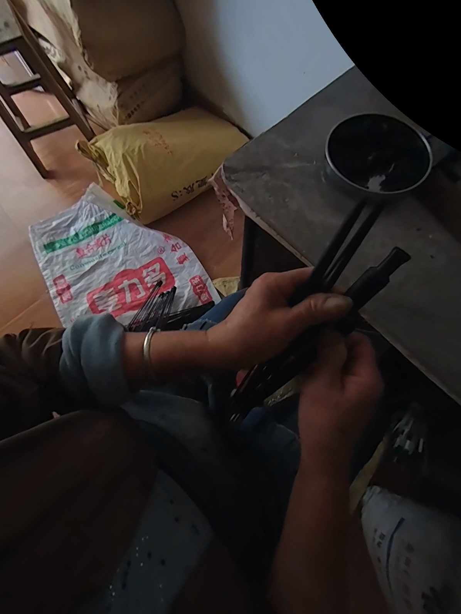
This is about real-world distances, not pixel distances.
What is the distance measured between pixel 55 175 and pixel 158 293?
38.62 inches

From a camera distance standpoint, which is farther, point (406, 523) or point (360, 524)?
point (360, 524)

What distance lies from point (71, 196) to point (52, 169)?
0.254m

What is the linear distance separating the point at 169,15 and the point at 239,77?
0.407m

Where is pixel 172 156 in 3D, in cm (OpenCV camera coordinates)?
(-25.2, -65.6, 116.2)

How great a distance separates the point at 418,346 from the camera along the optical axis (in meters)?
0.330

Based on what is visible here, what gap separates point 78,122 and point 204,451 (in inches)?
66.05

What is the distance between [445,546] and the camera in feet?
2.269

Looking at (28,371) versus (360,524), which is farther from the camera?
(360,524)

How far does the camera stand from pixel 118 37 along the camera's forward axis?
1.058 m

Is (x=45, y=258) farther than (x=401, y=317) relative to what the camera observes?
Yes

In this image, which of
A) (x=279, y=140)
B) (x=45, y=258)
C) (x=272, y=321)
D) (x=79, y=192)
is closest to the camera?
(x=272, y=321)

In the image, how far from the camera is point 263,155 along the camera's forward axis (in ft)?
1.321

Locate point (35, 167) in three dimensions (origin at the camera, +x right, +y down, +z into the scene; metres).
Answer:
(-1.044, -0.747, 1.425)

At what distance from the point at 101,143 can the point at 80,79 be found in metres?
0.548

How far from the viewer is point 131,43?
3.635 ft

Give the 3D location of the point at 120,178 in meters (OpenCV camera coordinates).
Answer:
(-0.462, -0.540, 1.119)

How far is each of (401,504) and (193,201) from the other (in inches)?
56.25

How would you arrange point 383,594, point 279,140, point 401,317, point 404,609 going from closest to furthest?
point 401,317 < point 279,140 < point 404,609 < point 383,594

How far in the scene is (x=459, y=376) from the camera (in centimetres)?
31.7

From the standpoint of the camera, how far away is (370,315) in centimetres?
34.6

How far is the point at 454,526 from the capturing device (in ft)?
2.310

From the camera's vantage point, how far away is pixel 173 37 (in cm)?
119.9
